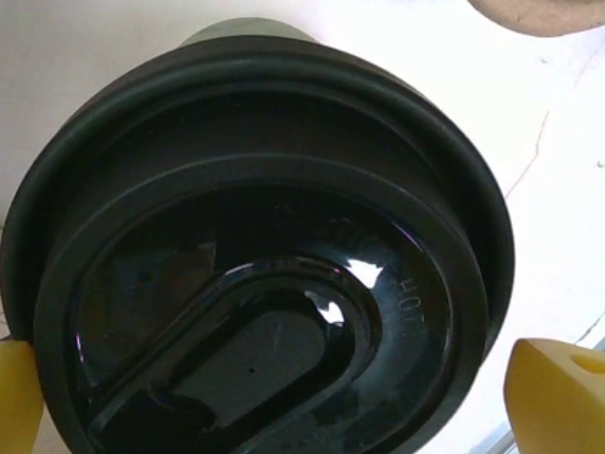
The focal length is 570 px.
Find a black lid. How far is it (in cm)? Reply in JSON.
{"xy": [257, 243], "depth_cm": 7.9}
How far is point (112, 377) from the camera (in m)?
0.086
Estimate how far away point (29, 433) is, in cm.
9.1
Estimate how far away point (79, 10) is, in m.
0.183
